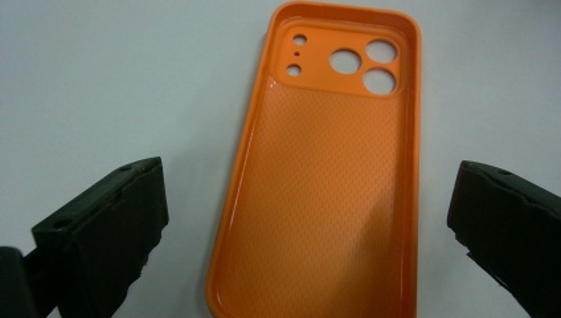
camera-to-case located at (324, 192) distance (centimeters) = 12.4
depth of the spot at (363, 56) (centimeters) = 15.0
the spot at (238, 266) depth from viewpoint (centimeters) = 11.3
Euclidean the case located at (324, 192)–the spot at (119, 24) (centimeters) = 15.2
